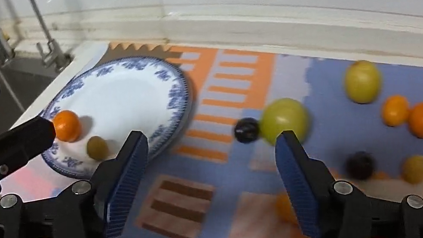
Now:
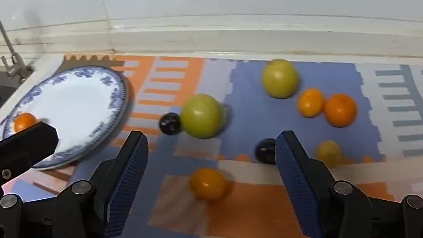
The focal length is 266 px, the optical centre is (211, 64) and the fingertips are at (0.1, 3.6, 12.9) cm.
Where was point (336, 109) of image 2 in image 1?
out of view
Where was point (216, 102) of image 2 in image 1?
[302, 108]
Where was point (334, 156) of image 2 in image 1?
out of view
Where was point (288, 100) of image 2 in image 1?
[370, 107]
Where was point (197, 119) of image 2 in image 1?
[281, 127]
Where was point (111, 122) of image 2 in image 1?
[174, 126]
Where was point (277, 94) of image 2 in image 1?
[360, 99]
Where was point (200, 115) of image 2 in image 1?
[285, 122]
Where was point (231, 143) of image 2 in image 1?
[315, 155]
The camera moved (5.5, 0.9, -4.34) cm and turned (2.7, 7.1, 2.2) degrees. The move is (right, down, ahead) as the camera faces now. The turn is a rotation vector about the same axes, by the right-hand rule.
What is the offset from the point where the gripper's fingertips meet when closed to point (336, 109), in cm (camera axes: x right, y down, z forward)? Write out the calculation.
Same point in image 1: out of view, so can't triangulate
Depth ≈ 27.3 cm
Right of the camera ≈ 14.1 cm
Down from the camera ≈ 5.0 cm
From the fingertips = (right, down, depth) - fingertips = (14.1, 5.0, 27.3) - (0.1, 3.6, 12.9) = (14.0, 1.4, 14.4) cm
Would closing now pinch that exact spot? no
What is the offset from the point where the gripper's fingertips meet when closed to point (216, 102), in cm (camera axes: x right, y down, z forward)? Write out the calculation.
Same point in image 1: (302, 108)
Lens distortion: too large to triangulate
Depth ≈ 29.3 cm
Right of the camera = (x - centre x) × depth / focal length = (216 - 211) × 29.3 / 266 = 0.6 cm
Down from the camera = (y - centre y) × depth / focal length = (102 - 64) × 29.3 / 266 = 4.2 cm
From the fingertips = (right, down, depth) - fingertips = (0.6, 4.2, 29.3) - (0.1, 3.6, 12.9) = (0.5, 0.6, 16.4) cm
Would closing now pinch that exact spot? no
